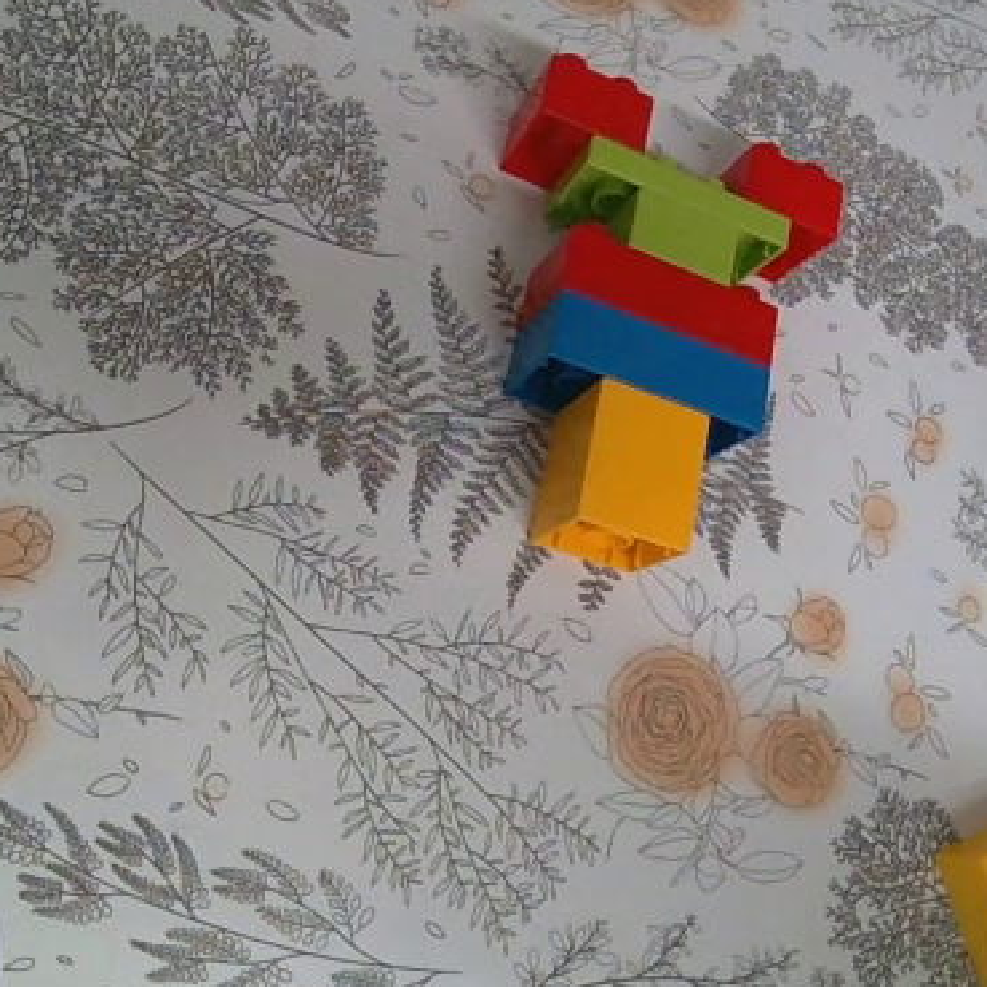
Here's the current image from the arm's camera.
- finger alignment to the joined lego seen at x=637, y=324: Right by 1.6 inches and up by 0.0 inches
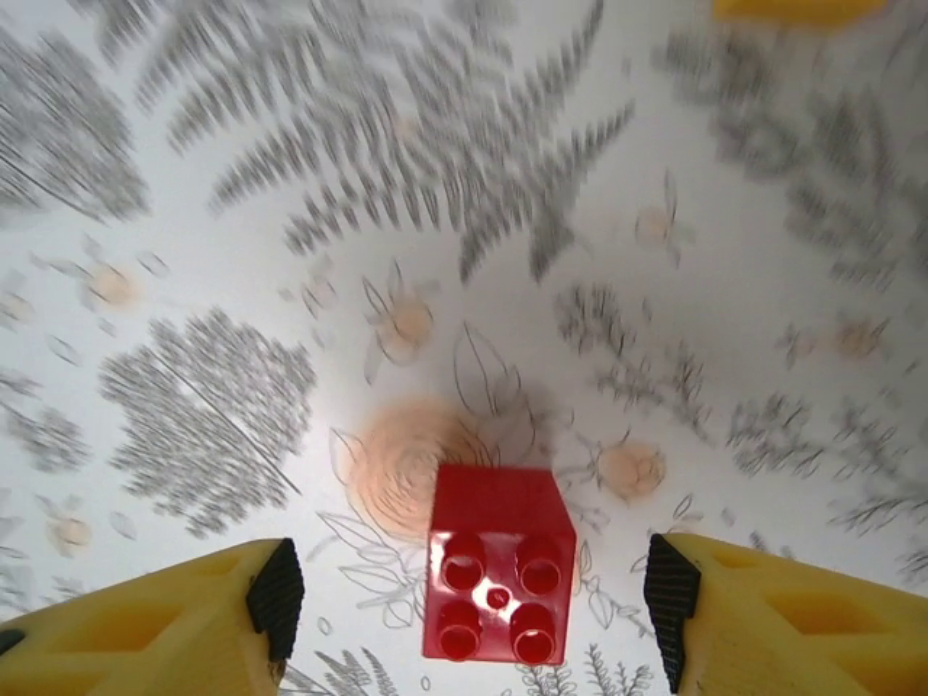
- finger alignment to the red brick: Right by 0.2 inches and down by 0.9 inches
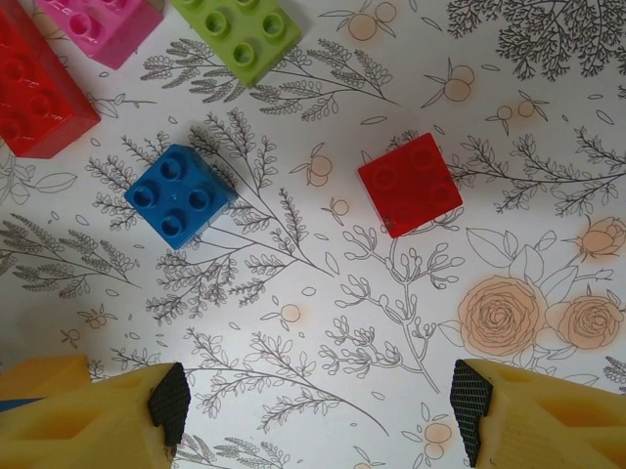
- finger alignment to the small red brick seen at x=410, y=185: Right by 1.4 inches and up by 1.1 inches
